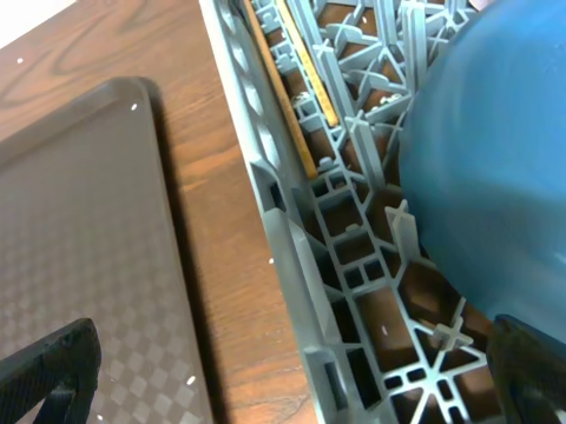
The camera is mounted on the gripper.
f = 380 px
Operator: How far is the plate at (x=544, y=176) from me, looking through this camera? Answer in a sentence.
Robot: The distance from the camera to the plate at (x=544, y=176) is 14.1 centimeters.
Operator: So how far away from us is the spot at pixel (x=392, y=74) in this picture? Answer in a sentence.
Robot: The spot at pixel (x=392, y=74) is at a depth of 28.1 centimeters.
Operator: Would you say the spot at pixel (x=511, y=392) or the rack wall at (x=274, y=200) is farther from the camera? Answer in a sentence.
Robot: Between the spot at pixel (x=511, y=392) and the rack wall at (x=274, y=200), the greater distance from the camera belongs to the rack wall at (x=274, y=200).
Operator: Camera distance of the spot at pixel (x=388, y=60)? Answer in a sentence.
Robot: The camera's distance to the spot at pixel (x=388, y=60) comes out to 28.5 centimeters.
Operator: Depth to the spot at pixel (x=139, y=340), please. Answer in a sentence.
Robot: In camera coordinates, the spot at pixel (x=139, y=340) has a depth of 29.0 centimeters.
